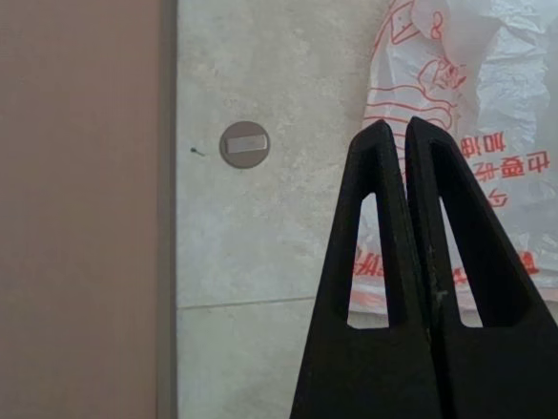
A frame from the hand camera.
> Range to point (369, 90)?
~0.708 metres.
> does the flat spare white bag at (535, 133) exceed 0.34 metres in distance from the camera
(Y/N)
Y.
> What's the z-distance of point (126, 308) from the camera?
~0.558 metres.
